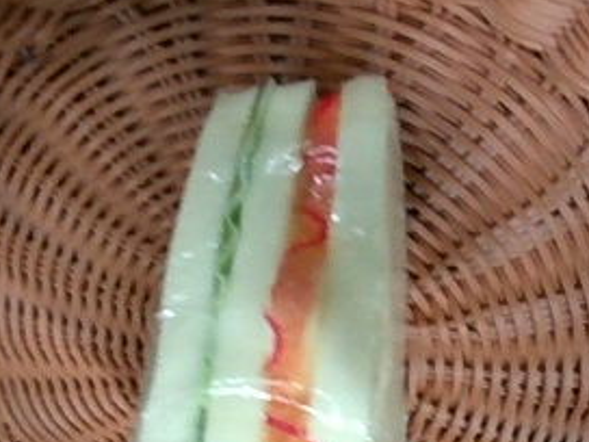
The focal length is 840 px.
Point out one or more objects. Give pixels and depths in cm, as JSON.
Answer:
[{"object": "sandwich", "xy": [269, 401], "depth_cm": 17.2}]

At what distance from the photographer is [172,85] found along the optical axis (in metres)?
0.225

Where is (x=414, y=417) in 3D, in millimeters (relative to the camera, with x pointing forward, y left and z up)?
(251, -36, -58)

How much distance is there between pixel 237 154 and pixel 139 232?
55 mm

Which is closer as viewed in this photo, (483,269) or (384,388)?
(384,388)

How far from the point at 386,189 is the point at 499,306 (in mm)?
61

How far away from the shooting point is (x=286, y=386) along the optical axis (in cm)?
17.2

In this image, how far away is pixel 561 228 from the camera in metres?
0.220

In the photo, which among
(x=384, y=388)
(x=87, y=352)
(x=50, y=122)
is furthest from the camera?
(x=87, y=352)

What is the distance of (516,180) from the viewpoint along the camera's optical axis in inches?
8.57

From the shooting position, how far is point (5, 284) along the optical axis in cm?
26.3

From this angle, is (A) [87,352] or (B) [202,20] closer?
(B) [202,20]

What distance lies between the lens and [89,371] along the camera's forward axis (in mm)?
269

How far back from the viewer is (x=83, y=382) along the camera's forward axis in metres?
0.272

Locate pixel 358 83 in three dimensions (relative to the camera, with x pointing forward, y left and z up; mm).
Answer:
(198, -15, 33)

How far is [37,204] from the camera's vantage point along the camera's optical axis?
0.249m

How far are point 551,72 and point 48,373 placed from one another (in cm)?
17.9

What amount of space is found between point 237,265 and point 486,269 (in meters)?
0.076
